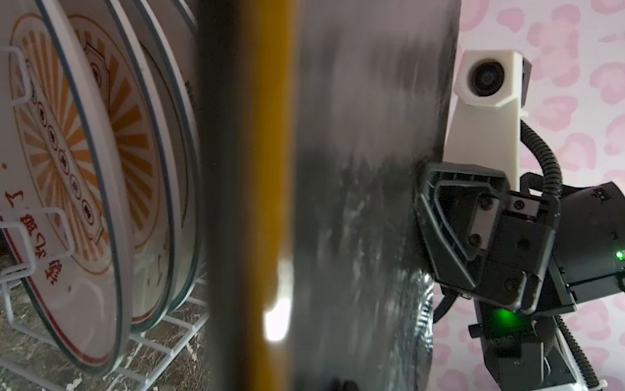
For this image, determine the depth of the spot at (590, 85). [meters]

Maybe 0.608 m.

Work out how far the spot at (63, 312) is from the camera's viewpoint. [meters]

That's 0.230 m.

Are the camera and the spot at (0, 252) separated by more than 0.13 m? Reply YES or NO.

YES

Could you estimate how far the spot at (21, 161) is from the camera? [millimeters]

That's 237 mm.

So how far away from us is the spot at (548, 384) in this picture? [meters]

It's 0.324 m away.

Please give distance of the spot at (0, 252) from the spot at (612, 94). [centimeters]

Somewhere around 76.4 cm.

